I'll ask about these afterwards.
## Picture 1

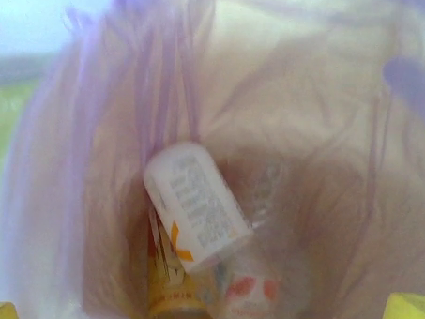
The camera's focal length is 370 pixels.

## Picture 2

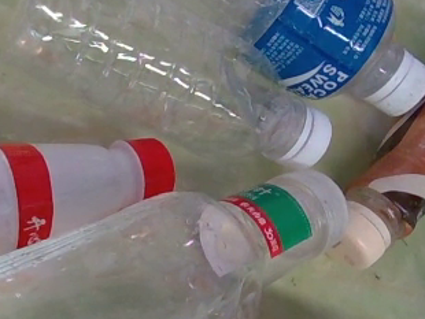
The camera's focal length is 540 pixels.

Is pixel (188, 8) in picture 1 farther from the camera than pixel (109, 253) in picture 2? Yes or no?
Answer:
yes
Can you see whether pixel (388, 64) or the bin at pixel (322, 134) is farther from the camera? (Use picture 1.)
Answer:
bin at pixel (322, 134)
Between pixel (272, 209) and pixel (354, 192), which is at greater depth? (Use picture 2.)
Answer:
pixel (354, 192)
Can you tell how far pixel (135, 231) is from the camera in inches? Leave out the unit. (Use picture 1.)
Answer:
14.2
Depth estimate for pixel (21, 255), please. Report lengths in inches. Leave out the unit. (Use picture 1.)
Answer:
5.2
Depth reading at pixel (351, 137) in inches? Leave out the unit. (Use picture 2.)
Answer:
12.6
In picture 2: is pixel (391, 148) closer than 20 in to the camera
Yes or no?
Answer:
yes
